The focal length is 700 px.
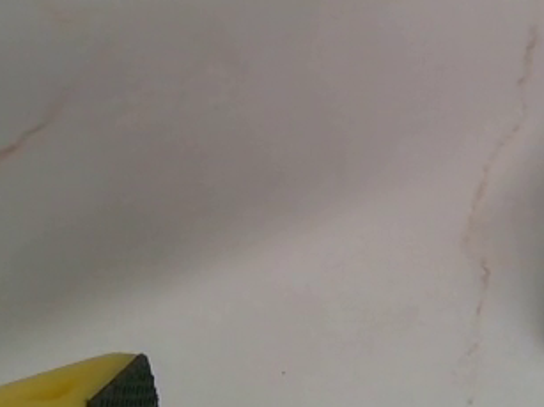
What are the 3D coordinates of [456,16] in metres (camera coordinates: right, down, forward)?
(0.048, -0.049, 0.175)

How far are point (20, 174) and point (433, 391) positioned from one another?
104 mm

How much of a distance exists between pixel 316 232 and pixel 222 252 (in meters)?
0.022

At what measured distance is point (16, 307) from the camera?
0.492 ft

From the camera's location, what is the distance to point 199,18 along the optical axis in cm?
16.1

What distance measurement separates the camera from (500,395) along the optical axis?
0.170m

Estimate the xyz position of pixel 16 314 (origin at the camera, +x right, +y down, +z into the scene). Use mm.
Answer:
(-50, 21, 150)

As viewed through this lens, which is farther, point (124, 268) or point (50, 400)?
point (124, 268)

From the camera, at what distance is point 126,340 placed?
154 millimetres

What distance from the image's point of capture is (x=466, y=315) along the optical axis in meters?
0.170

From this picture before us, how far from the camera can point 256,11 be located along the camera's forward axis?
0.537ft

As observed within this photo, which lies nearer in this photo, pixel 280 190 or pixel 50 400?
pixel 50 400

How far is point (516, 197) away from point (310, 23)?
6.9 cm

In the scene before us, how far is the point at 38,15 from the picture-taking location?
0.154 m

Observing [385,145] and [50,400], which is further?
[385,145]

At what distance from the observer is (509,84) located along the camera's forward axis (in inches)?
6.96

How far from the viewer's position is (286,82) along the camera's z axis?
164 millimetres

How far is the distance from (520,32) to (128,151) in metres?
0.106

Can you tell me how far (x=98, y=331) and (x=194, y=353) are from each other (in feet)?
0.066

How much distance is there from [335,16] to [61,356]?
9.7 cm

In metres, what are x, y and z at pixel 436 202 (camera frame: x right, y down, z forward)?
(0.041, 0.000, 0.170)
